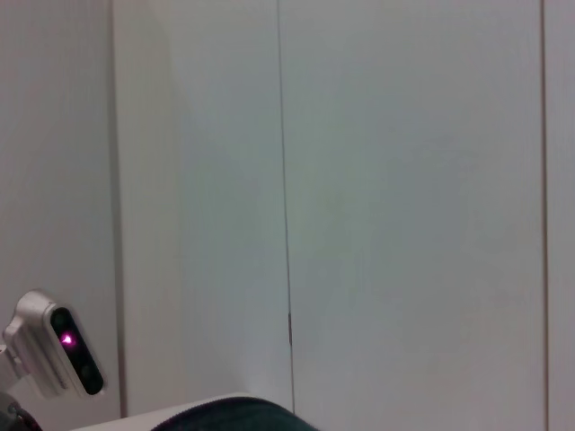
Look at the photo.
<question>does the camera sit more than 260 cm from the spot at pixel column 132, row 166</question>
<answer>no</answer>
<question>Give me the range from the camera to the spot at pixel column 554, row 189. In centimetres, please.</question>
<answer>Roughly 43.3 cm.</answer>
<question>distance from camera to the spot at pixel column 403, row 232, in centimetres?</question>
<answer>56.0 cm.</answer>
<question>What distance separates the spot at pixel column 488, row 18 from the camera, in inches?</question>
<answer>The depth is 18.4 in.</answer>
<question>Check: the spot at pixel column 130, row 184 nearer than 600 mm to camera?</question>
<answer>no</answer>
